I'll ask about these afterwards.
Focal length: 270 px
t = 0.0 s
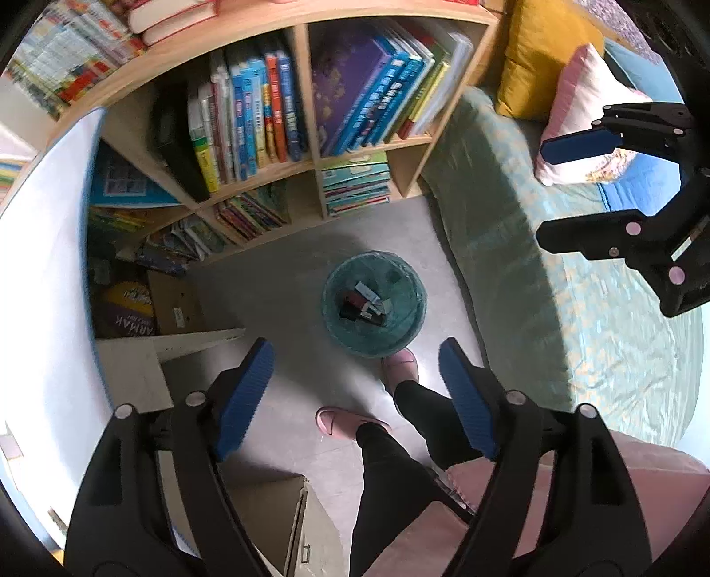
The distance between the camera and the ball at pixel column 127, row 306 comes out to 472 mm.
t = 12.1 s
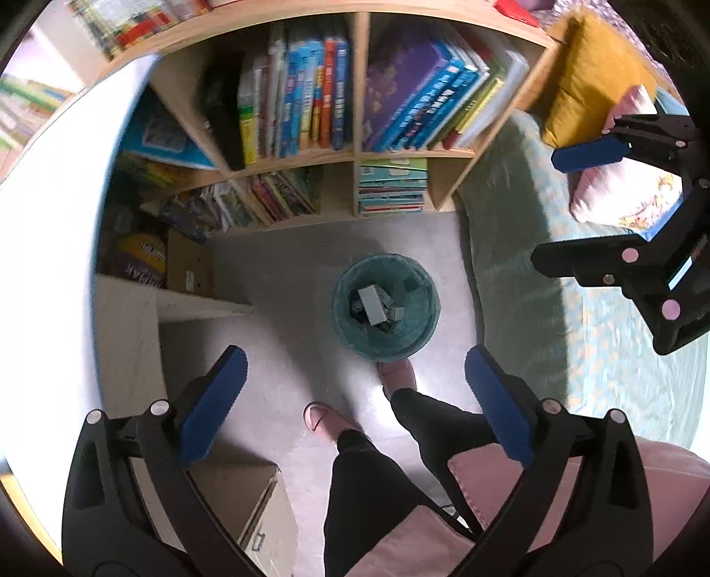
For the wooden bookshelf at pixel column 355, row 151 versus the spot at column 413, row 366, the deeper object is the spot at column 413, row 366.
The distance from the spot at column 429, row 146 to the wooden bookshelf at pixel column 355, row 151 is 164 mm.
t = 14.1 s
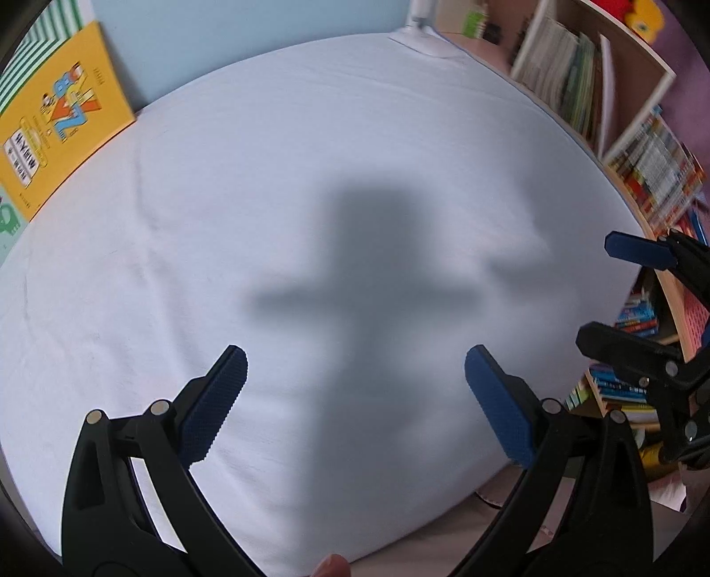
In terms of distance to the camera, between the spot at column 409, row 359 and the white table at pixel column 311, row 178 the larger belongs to the white table at pixel column 311, row 178.
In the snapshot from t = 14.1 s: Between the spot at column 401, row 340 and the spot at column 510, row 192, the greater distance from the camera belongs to the spot at column 510, row 192.
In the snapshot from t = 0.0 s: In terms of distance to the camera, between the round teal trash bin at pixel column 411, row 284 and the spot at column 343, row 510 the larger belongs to the spot at column 343, row 510.
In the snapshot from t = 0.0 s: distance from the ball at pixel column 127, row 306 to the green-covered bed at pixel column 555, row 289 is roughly 959 mm
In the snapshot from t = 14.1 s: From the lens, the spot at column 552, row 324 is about 201 mm away.
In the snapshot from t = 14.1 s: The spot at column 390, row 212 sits 232 mm from the camera.
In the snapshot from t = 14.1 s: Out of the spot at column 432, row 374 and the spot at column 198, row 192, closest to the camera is the spot at column 432, row 374.
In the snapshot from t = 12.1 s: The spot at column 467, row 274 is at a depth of 869 mm.
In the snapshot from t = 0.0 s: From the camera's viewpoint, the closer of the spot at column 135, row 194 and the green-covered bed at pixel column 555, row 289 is the spot at column 135, row 194.
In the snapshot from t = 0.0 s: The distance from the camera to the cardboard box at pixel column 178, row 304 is 667 mm.
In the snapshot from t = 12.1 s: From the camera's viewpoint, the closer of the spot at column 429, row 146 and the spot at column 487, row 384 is the spot at column 487, row 384.
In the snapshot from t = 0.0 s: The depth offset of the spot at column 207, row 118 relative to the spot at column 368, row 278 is -427 mm.
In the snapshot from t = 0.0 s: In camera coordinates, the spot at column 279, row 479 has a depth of 746 mm.
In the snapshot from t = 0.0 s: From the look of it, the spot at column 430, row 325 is 866 mm from the camera.
